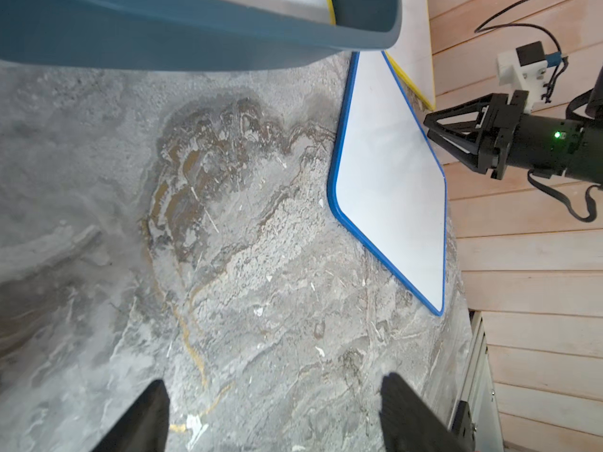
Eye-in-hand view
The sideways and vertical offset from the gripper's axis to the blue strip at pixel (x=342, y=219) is 5.3 cm to the right and 3.5 cm down.
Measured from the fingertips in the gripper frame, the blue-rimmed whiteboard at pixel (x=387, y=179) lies 11.6 cm to the right, 3.9 cm down and 24.8 cm forward.
